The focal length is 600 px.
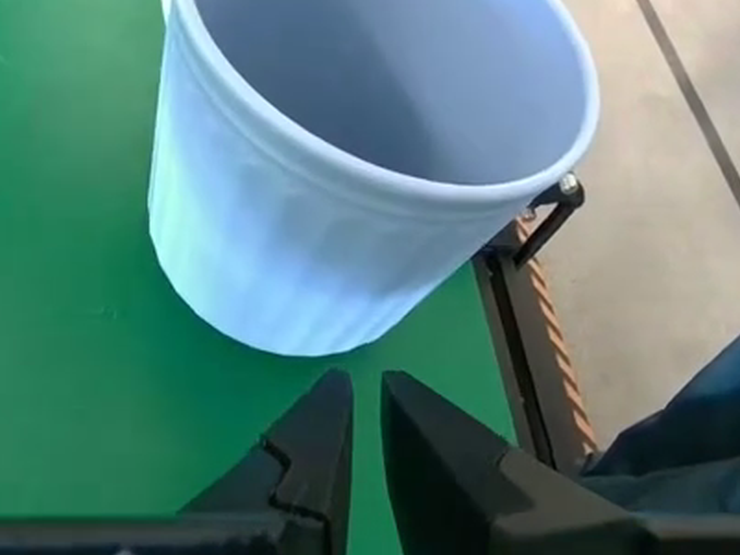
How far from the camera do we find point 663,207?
1814mm

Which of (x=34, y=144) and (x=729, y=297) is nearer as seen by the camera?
(x=34, y=144)

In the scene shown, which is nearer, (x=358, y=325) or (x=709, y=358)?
(x=358, y=325)

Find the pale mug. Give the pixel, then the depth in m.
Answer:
(364, 137), 0.179 m

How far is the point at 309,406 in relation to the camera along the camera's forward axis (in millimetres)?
86

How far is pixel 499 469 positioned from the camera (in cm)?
6.9

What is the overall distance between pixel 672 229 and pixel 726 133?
2.099 feet

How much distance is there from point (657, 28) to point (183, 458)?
2652 mm

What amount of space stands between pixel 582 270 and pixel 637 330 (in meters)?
0.197

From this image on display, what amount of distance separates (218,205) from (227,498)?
7.5 centimetres

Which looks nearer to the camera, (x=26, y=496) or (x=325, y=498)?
(x=325, y=498)

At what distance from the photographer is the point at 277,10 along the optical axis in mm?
146

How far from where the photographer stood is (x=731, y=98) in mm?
2303

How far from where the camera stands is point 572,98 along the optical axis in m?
0.133

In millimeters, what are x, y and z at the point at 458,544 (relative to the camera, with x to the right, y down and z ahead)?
(10, 30, 67)

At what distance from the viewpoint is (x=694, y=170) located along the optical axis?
6.472 feet

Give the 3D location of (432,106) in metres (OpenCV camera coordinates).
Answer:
(0.017, -0.047, 0.166)

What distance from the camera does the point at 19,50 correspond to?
184 millimetres
